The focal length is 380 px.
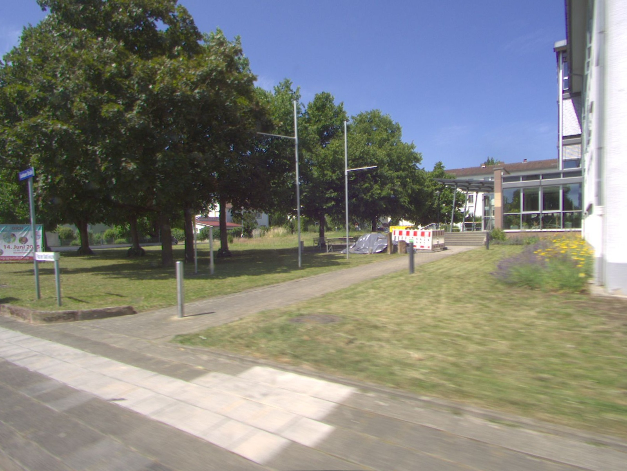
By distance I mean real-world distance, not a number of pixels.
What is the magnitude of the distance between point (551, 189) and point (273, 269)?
769 inches

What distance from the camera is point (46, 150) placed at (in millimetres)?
10916

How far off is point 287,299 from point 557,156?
84.9 feet

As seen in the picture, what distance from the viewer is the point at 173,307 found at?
24.9 ft

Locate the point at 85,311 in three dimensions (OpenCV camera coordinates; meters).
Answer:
(-3.88, 1.25, 6.71)

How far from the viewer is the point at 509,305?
19.5 feet

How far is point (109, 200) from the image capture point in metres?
15.5

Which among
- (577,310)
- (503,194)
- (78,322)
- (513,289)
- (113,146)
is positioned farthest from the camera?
(503,194)

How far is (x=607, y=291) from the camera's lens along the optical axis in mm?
6196

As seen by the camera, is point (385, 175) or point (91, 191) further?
point (385, 175)

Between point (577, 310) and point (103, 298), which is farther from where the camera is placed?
point (103, 298)

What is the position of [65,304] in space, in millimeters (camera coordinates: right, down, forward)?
(-4651, 1246, 7435)

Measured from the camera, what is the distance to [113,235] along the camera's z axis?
5674 cm

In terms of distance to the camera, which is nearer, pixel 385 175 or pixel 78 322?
pixel 78 322

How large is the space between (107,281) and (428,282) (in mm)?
8201

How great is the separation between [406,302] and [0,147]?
13053mm

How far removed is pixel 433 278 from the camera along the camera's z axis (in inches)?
367

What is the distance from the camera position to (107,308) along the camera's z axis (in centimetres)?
684

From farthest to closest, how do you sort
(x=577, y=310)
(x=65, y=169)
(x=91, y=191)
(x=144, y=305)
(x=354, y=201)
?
1. (x=354, y=201)
2. (x=91, y=191)
3. (x=65, y=169)
4. (x=144, y=305)
5. (x=577, y=310)

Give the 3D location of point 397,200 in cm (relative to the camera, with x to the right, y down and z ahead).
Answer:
(809, -324, 3664)

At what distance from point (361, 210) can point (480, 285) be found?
26389mm

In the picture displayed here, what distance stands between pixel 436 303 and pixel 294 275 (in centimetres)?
586

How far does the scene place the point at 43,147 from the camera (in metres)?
10.8
